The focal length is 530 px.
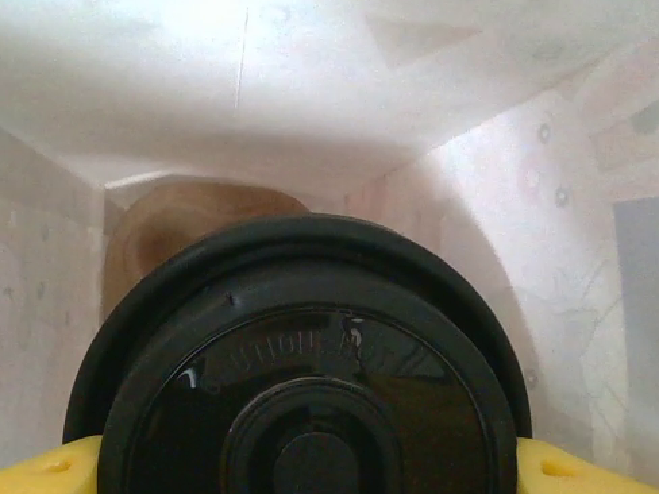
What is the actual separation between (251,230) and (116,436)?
0.125ft

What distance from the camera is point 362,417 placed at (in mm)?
80

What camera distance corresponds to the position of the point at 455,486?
3.21 inches

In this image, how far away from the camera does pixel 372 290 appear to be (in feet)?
0.26

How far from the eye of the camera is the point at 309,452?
0.08 m

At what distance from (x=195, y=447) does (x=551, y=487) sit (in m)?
0.05

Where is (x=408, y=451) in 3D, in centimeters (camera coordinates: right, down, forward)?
(1.2, 3.1, 8.1)

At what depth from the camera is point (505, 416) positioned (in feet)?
0.28

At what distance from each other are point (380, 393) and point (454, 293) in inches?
0.96

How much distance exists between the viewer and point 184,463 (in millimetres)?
77

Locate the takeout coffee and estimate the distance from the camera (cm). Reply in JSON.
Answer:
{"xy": [303, 385], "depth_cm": 7.8}

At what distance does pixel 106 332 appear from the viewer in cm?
9.1

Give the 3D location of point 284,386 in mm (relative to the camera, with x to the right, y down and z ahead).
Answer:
(-7, 21, 78)

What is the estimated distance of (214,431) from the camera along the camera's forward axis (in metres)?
0.08

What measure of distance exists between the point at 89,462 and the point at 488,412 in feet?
0.21
